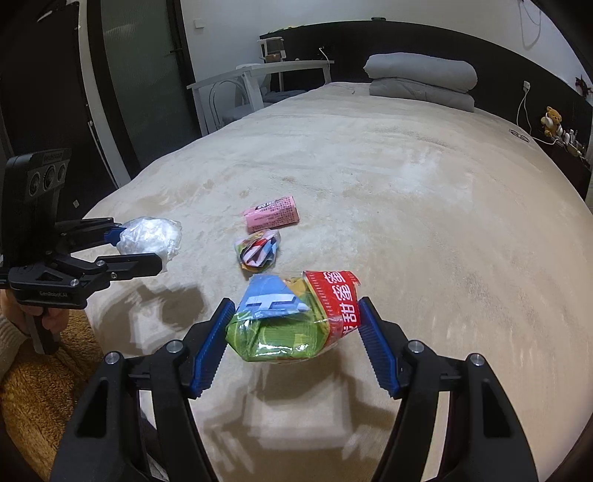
Tell me the distance between the camera and point (345, 380). about 6.0 in
Tell me the distance between the camera and point (443, 87). about 31.9 in
Tell me the distance between the camera and point (262, 65). about 34.3 in
Tell me the distance between the camera and point (161, 205). about 14.9 in
